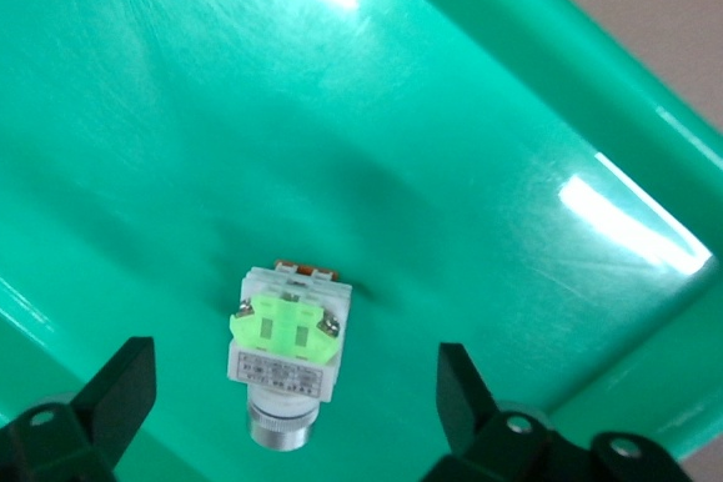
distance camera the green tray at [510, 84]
15.6 centimeters
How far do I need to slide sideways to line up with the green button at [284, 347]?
0.4 centimeters left
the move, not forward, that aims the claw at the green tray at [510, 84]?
7.0 centimeters right and 9.6 centimeters up
